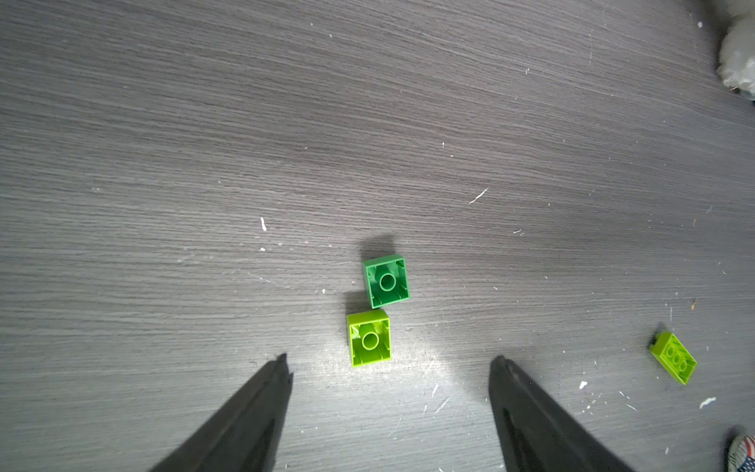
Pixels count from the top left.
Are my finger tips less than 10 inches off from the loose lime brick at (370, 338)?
yes
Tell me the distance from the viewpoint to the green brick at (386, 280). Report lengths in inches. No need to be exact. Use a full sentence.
The camera's distance to the green brick at (386, 280) comes out to 8 inches.
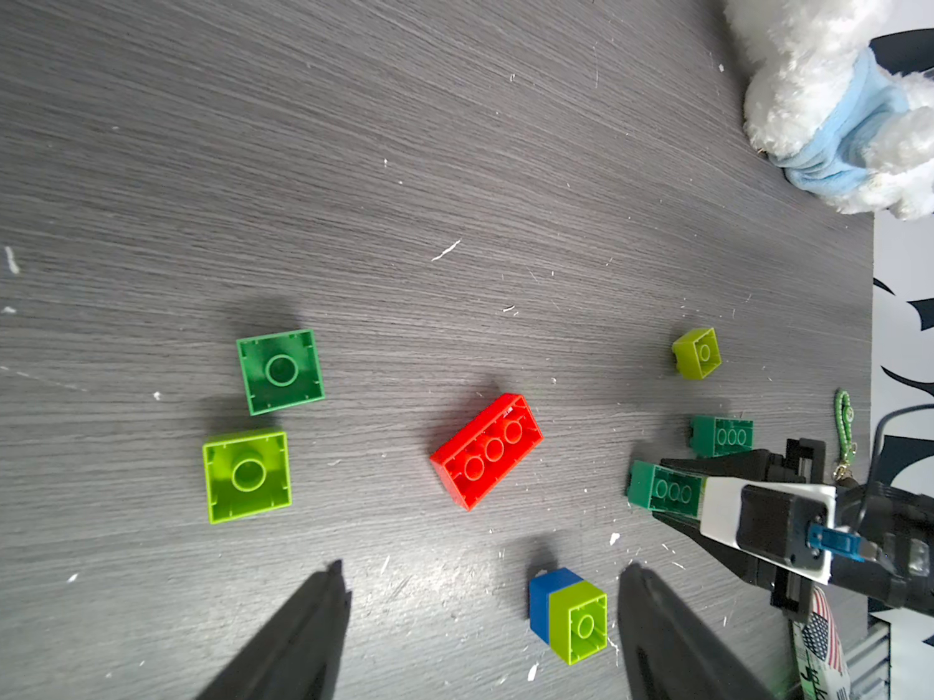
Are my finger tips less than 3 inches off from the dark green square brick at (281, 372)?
no
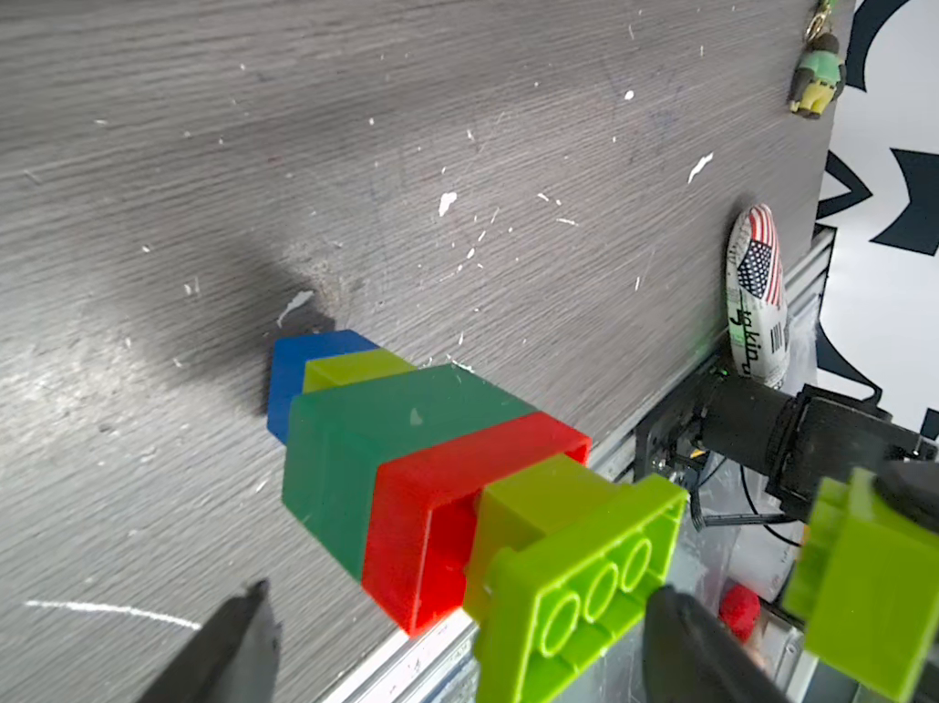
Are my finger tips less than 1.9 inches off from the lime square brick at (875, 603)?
no
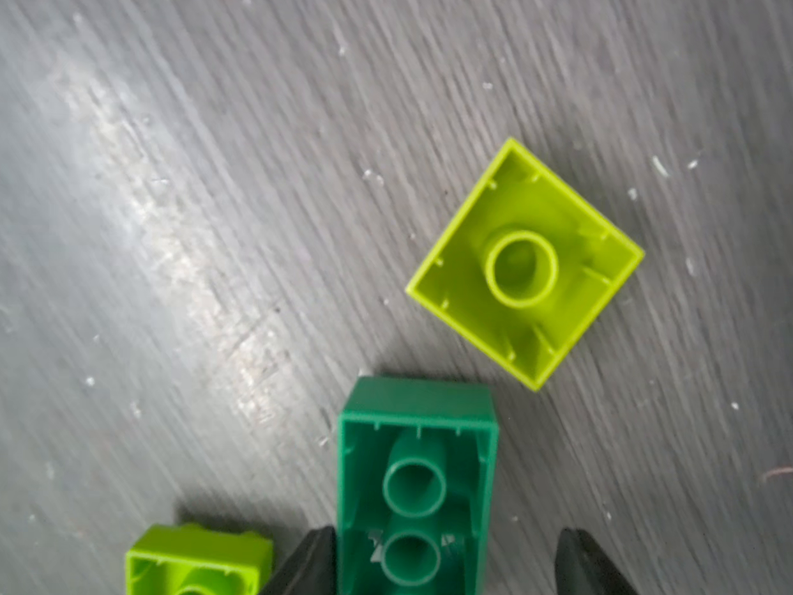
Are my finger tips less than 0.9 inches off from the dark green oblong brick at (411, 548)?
yes
